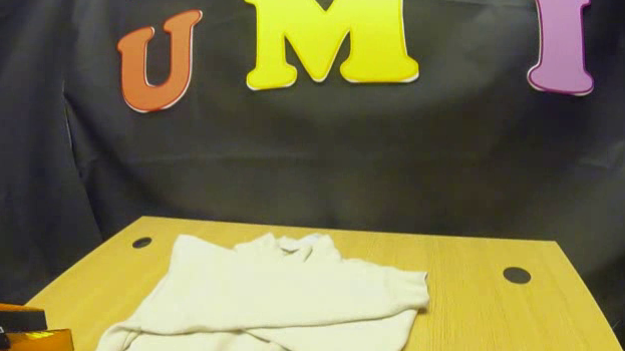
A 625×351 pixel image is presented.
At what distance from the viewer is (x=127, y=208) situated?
0.941 metres

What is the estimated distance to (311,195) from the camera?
73.2 cm

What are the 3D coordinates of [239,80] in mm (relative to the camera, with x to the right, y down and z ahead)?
(-167, -247, 691)

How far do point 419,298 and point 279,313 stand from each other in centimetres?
21.6

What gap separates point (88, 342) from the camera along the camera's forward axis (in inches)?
15.16

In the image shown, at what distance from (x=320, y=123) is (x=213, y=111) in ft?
0.870

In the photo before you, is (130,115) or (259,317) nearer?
(259,317)

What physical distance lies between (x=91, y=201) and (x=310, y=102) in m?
0.910

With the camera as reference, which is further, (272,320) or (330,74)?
(330,74)

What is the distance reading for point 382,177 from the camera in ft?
2.188

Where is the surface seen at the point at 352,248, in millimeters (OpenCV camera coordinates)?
(83, 171, 648)

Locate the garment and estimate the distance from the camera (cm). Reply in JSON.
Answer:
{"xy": [270, 334], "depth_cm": 39.9}

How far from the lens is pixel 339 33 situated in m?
0.596

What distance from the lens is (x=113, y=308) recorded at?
19.14 inches

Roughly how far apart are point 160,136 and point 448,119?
0.710 meters

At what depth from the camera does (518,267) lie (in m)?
0.495

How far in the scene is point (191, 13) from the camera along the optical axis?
2.194ft
